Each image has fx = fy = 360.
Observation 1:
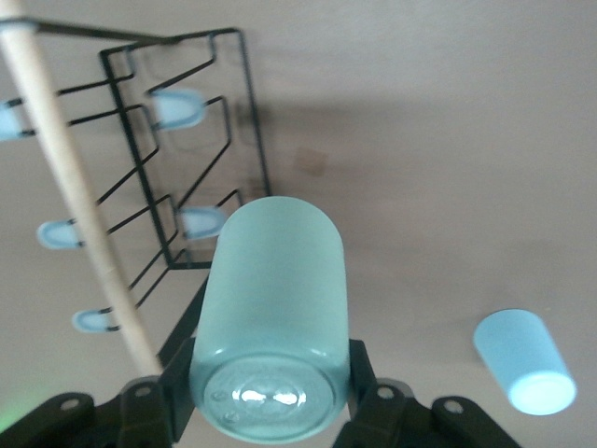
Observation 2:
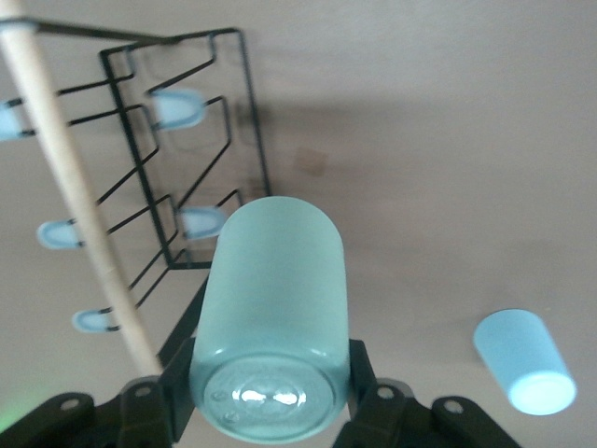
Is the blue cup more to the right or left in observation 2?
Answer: Right
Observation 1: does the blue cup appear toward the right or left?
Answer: Right
